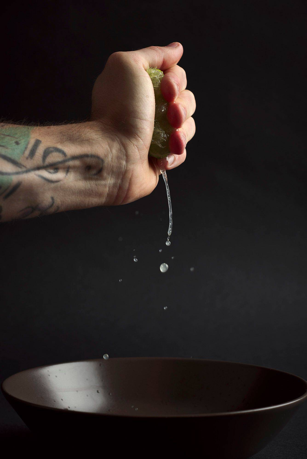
What would a ruler say the squeezed lime half is, lengthwise? Answer in a sentence. -> Physically, the squeezed lime half is about 58mm in length.
distance from camera to the squeezed lime half? Answer in a sentence. -> Looking through the camera, the squeezed lime half is about 520mm away.
